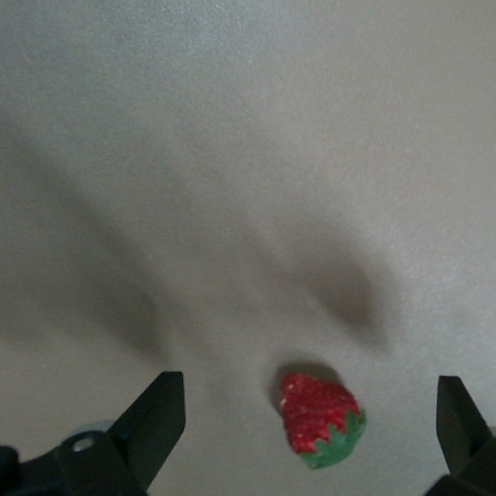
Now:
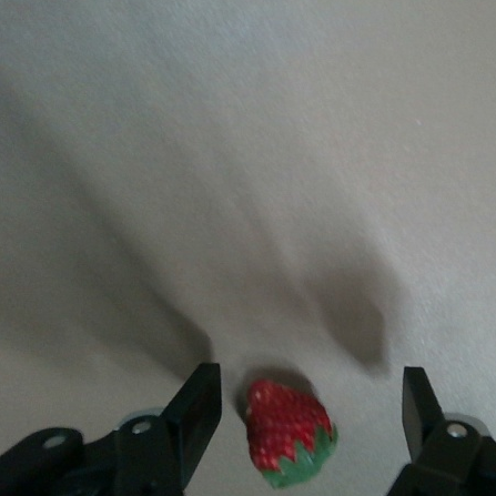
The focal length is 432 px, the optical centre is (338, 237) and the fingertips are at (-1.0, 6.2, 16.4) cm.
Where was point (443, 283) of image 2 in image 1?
[451, 271]
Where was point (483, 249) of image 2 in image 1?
[486, 237]
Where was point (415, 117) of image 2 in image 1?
[412, 120]
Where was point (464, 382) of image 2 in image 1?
[479, 362]
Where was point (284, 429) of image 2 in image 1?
[318, 415]
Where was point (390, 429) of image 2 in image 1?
[413, 411]
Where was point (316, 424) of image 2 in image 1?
[346, 409]
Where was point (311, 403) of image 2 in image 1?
[339, 390]
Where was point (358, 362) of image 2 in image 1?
[369, 349]
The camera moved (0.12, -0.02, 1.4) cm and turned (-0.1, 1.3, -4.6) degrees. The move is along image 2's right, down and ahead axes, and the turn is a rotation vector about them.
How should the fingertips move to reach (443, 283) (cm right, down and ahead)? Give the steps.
In image 1: (451, 271)
Lens distortion: small
Corrected for the turn = (451, 271) rotated by (0.1, -1.3, 4.6) degrees = (438, 279)
Shift in x = 438 - 443 = -5 px, too small to triangulate
Depth ≈ 16.2 cm
Right of the camera = (x - centre x) · depth / focal length = (443 - 338) · 16.2 / 432 = 3.9 cm
Down from the camera = (y - centre y) · depth / focal length = (283 - 237) · 16.2 / 432 = 1.7 cm
Offset = (right, down, depth) - fingertips = (3.9, 1.7, 16.2) - (-1.0, 6.2, 16.4) = (4.9, -4.5, -0.2) cm
Between the fingers? no
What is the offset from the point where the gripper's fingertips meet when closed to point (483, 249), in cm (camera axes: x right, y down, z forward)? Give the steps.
In image 1: (486, 237)
Lens distortion: small
Corrected for the turn = (486, 237) rotated by (0.1, -1.3, 4.6) degrees = (475, 248)
Shift in x = 475 - 483 = -8 px, too small to triangulate
Depth ≈ 16.2 cm
Right of the camera = (x - centre x) · depth / focal length = (483 - 338) · 16.2 / 432 = 5.4 cm
Down from the camera = (y - centre y) · depth / focal length = (249 - 237) · 16.2 / 432 = 0.4 cm
Offset = (right, down, depth) - fingertips = (5.4, 0.4, 16.2) - (-1.0, 6.2, 16.4) = (6.4, -5.8, -0.2) cm
Between the fingers? no
